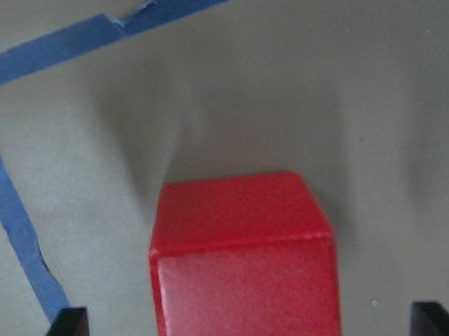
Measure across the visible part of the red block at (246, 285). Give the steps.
Real span ~ 4.7 cm
Edge pixels: (154, 295), (337, 277)
Span in the image = sqrt((337 - 154)**2 + (295 - 277)**2) = 184 px
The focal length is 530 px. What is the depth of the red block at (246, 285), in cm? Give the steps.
Depth = focal length * real span / span in the image = 530 * 4.7 / 184 = 13.5 cm
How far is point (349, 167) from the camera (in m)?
0.18
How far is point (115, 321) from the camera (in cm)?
19.4
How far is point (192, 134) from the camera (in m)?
0.18
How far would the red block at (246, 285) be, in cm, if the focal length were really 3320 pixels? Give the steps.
Depth = focal length * real span / span in the image = 3320 * 4.7 / 184 = 84.8 cm
